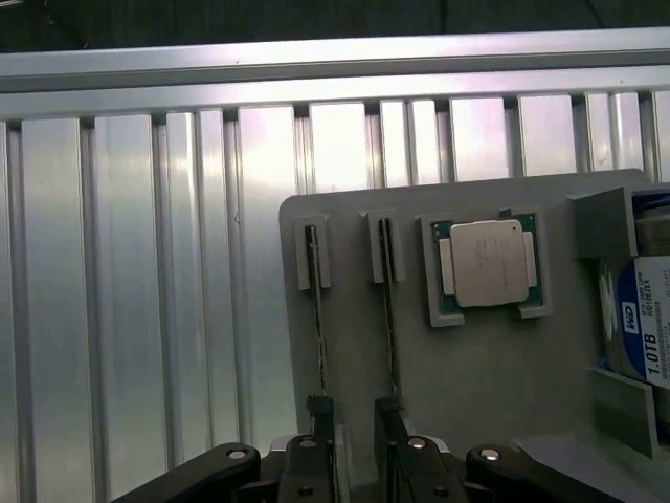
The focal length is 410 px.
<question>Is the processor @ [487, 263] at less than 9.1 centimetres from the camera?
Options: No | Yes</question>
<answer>No</answer>
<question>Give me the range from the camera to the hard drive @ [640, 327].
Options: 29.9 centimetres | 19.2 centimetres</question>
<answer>19.2 centimetres</answer>
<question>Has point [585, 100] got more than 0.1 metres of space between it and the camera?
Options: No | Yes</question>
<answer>Yes</answer>
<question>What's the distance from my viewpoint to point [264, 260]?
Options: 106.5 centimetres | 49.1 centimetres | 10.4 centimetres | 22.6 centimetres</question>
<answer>22.6 centimetres</answer>
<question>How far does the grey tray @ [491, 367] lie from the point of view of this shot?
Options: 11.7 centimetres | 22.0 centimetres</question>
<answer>22.0 centimetres</answer>
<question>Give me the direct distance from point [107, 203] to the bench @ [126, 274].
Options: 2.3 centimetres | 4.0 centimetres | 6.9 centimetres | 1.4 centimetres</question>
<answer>4.0 centimetres</answer>
